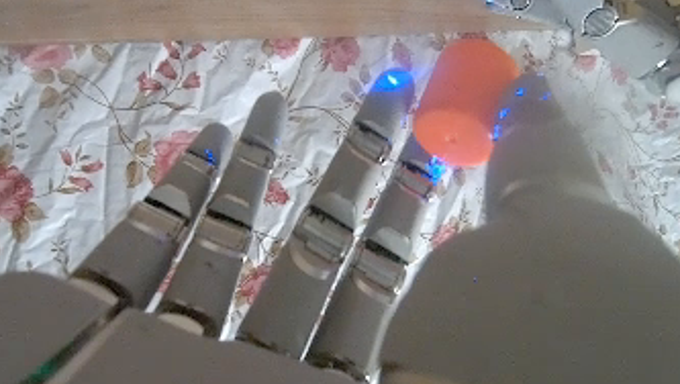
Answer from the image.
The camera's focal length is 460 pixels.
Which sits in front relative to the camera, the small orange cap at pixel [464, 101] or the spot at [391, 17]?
The small orange cap at pixel [464, 101].

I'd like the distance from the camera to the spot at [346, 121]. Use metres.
Roughly 0.644 m.

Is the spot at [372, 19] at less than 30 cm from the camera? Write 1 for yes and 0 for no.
0

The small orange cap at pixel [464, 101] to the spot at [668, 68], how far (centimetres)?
Roughly 16.8 cm.

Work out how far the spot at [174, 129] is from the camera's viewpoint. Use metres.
Roughly 0.558 m.

